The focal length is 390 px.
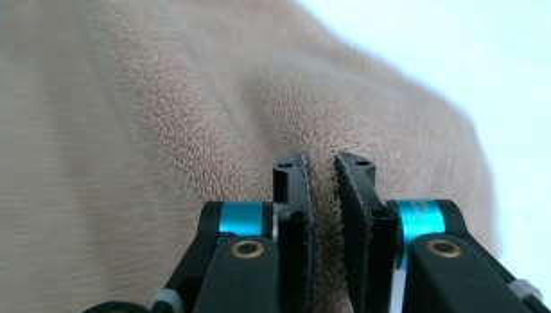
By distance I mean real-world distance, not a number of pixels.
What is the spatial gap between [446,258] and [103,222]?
0.168 metres

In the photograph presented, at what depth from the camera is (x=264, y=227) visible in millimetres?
83

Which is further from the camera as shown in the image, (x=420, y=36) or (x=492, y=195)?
(x=420, y=36)

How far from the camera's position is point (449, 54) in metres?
0.242

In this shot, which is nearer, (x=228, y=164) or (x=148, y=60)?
(x=228, y=164)

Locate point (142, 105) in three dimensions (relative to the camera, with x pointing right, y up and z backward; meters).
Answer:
(-0.058, 0.022, -0.173)

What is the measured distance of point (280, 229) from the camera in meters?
0.081

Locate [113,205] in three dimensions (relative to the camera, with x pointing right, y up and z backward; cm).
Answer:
(-8.0, -2.5, -19.2)

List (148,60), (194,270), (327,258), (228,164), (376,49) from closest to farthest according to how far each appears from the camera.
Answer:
1. (194,270)
2. (327,258)
3. (228,164)
4. (148,60)
5. (376,49)

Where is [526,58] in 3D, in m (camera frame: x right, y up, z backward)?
(0.153, 0.059, -0.236)

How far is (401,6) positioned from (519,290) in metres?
0.249

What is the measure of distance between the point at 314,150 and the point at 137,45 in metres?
0.103

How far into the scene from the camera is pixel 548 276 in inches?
6.46

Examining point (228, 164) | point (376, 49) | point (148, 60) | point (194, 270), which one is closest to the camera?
point (194, 270)

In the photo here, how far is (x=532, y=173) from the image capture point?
0.630 feet

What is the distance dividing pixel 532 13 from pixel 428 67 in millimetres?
90

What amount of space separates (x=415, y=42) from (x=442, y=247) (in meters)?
0.210

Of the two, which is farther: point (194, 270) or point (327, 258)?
point (327, 258)

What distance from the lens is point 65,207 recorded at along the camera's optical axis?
19.6 centimetres

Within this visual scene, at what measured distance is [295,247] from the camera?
0.080 meters

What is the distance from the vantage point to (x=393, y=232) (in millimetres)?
79

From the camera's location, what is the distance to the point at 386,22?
10.36 inches

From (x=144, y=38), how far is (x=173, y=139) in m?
0.059
